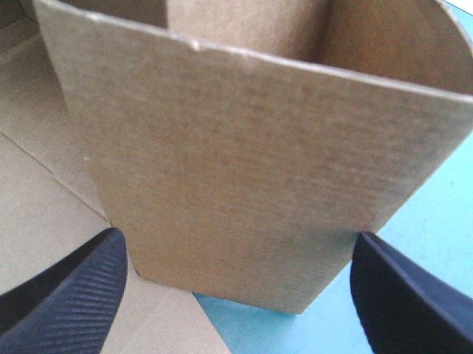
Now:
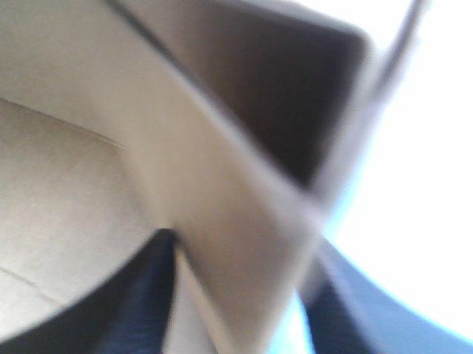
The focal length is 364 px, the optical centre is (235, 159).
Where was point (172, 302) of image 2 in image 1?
on the gripper
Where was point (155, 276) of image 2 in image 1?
on the gripper
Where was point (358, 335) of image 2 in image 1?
on the gripper
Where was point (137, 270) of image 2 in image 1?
on the gripper
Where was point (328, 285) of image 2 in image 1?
on the gripper
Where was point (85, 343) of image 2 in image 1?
on the gripper
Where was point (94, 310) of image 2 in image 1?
on the gripper
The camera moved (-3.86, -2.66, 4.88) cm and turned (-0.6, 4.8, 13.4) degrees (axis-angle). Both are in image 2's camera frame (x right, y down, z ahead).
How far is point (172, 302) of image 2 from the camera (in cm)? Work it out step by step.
In image 1: it moves with the camera, so can't triangulate
Depth ≈ 11.1 cm
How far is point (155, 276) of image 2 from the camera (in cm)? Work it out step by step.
In image 1: it moves with the camera, so can't triangulate
Depth ≈ 9.1 cm
